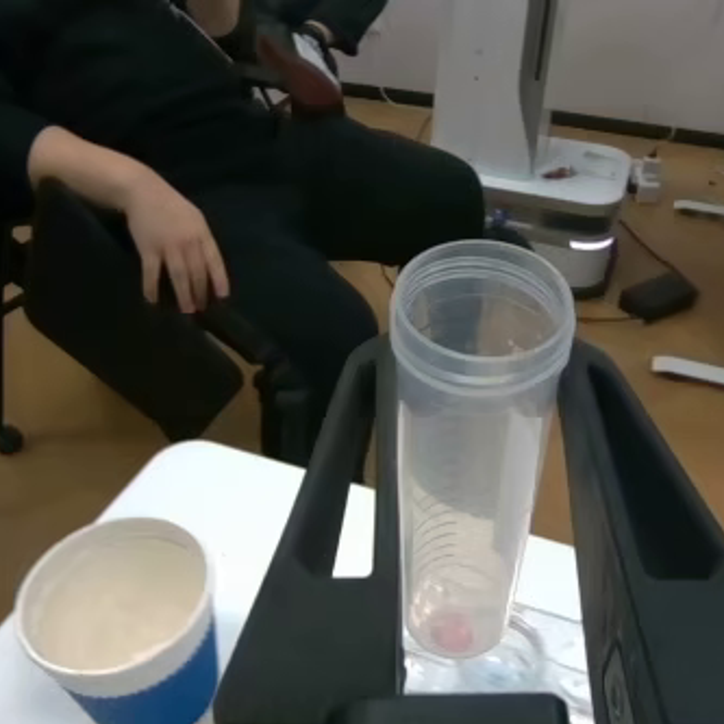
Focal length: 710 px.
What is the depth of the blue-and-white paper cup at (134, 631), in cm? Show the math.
Physical size ≈ 7.1 cm
Edge pixels: (22, 641), (210, 625)
Apparent size = √((210 - 22)² + (641 - 625)²) = 189 px
Distance from the camera = focal length · physical size / apparent size = 710 · 7.1 / 189 = 26.7 cm
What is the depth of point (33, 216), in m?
0.905
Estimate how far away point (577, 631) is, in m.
0.371
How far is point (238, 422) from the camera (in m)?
1.529
